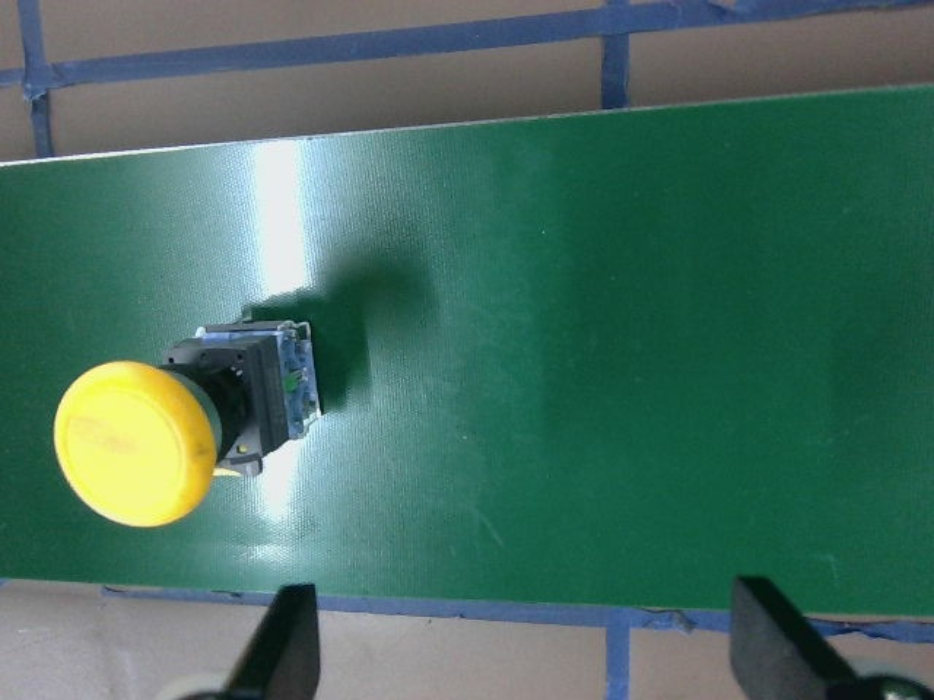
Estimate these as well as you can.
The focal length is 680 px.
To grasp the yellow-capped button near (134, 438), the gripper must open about 3.8 centimetres.
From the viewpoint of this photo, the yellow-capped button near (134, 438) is 16.0 centimetres away.
